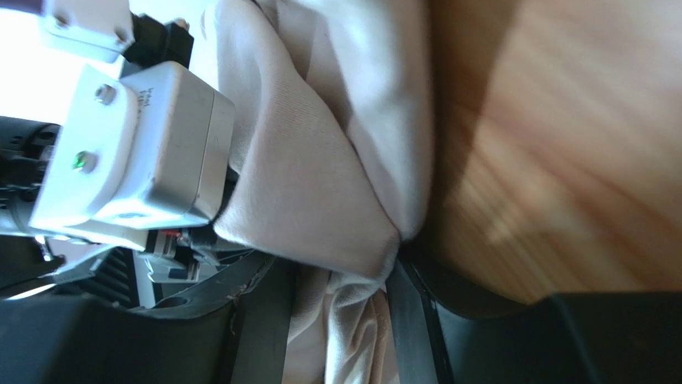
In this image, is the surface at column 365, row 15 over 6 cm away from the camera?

Yep.

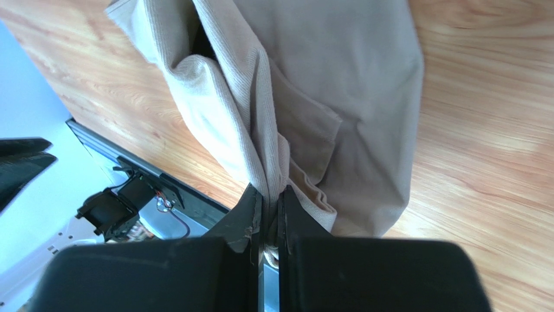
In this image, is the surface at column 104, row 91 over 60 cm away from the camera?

Nope.

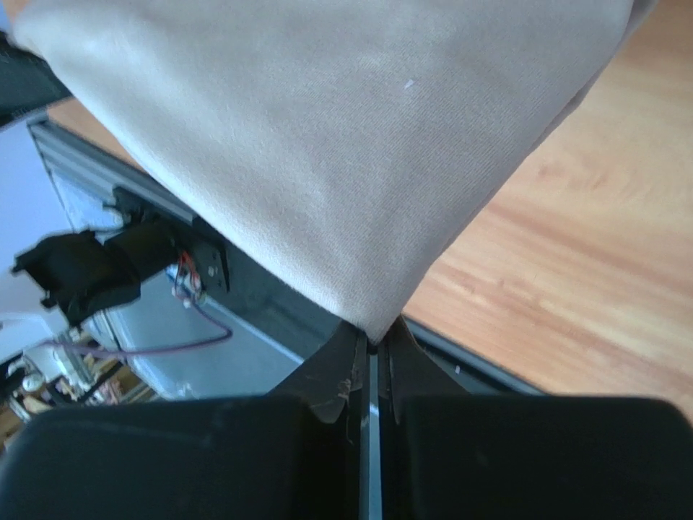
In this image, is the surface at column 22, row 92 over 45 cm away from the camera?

Nope.

